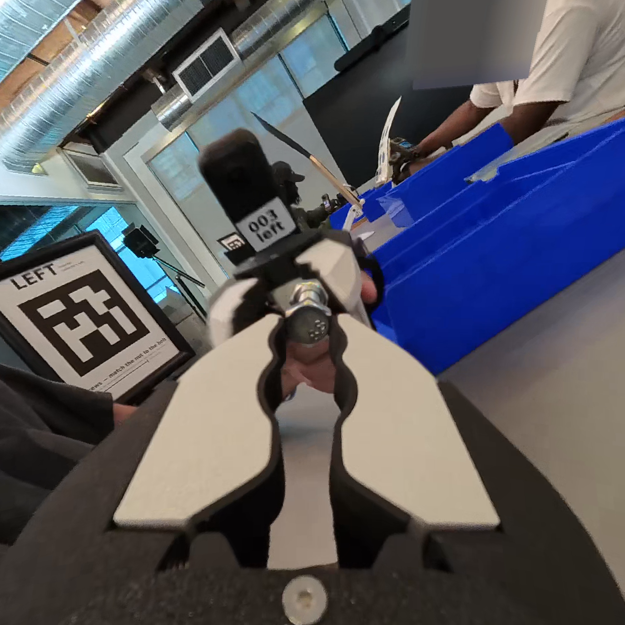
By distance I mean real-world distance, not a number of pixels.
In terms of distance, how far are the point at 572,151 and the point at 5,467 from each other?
62.8 centimetres

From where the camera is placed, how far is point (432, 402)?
0.283ft

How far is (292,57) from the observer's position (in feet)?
15.62

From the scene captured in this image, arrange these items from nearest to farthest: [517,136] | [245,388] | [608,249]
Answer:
[245,388], [608,249], [517,136]

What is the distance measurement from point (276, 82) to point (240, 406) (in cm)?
554.2

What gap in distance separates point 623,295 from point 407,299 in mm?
169

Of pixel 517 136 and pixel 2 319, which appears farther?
pixel 517 136

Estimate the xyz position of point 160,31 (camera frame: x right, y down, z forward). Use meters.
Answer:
(-1.186, -2.154, 3.084)

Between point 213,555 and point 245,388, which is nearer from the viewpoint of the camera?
point 213,555

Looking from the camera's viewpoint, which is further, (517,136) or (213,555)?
(517,136)

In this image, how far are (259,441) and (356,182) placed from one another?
4.12 metres

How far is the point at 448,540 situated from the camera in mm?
57

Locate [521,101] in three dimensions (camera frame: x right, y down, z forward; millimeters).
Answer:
(588, -581, 1099)

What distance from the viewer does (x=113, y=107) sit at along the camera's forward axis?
176.49 inches

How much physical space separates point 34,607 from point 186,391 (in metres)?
0.05

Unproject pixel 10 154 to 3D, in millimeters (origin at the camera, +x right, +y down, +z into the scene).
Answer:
(-2546, -1302, 3223)

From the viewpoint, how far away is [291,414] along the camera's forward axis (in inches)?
18.20

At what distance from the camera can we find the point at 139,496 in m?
0.06

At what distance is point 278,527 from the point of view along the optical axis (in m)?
0.28

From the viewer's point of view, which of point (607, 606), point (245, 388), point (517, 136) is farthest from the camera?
point (517, 136)

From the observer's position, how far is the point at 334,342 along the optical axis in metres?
0.12

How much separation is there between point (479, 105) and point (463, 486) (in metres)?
1.63

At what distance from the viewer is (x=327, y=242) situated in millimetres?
242
